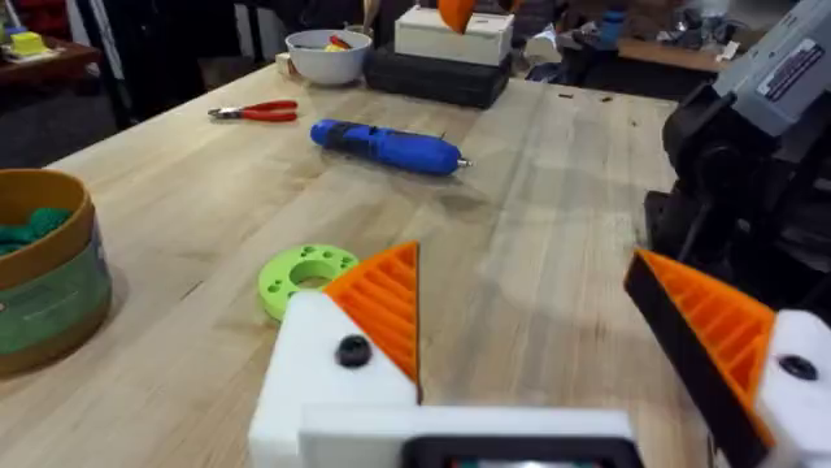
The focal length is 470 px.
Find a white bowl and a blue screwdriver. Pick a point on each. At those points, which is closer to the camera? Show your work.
White bowl: at (327, 66), depth ~ 80.0 cm
Blue screwdriver: at (420, 154), depth ~ 56.8 cm
Comparison: 56.8 < 80.0
Closer to the camera: blue screwdriver
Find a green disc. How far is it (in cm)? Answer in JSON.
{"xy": [307, 265], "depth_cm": 41.5}
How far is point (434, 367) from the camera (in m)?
0.352
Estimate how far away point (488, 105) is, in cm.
78.6
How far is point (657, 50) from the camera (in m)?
1.539
